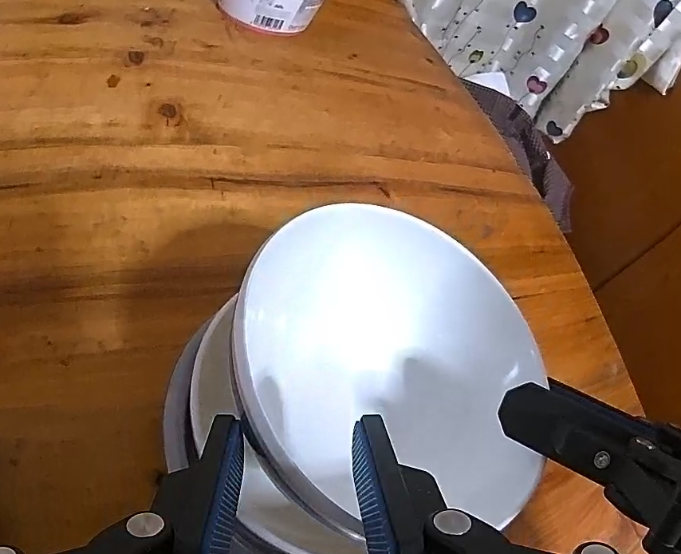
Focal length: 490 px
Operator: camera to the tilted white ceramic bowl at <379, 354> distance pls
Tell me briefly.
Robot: Roughly 0.171m from the viewpoint.
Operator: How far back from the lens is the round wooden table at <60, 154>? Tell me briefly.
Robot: 0.238m.
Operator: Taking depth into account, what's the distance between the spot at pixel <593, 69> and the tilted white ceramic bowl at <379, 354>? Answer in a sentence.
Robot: It's about 0.920m.
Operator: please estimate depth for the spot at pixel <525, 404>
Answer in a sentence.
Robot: I'd say 0.147m.
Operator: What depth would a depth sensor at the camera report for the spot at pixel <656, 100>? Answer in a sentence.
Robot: That's 0.813m.
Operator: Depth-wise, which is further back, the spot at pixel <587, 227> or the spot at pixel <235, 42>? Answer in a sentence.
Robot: The spot at pixel <587, 227> is further.
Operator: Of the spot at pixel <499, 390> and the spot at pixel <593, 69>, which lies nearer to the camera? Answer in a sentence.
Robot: That would be the spot at pixel <499, 390>.
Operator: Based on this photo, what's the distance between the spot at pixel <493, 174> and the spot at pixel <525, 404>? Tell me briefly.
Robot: Straight line: 0.306m.
